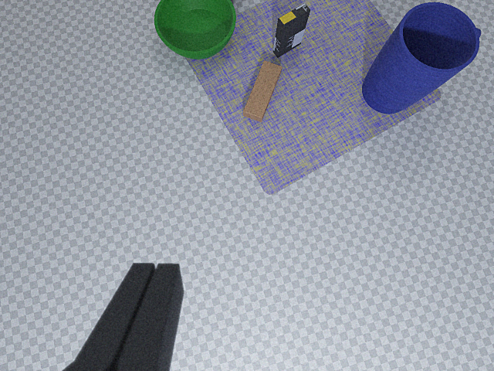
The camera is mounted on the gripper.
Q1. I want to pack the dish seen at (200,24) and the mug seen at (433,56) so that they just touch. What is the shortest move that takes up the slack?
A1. 180 mm

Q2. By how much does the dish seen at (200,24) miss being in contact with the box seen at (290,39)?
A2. 54 mm

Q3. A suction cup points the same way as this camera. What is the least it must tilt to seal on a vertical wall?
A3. 79°

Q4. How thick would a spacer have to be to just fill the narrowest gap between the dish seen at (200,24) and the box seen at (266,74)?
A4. 52 mm

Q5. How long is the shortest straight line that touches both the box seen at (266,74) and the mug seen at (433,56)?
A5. 109 mm

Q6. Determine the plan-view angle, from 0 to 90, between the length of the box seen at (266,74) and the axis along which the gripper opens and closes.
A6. 70°

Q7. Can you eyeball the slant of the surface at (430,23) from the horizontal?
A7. 90°

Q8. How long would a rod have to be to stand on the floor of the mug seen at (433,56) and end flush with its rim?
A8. 96 mm

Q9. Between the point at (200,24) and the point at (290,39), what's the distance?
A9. 130 mm

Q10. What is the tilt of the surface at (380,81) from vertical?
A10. 3°

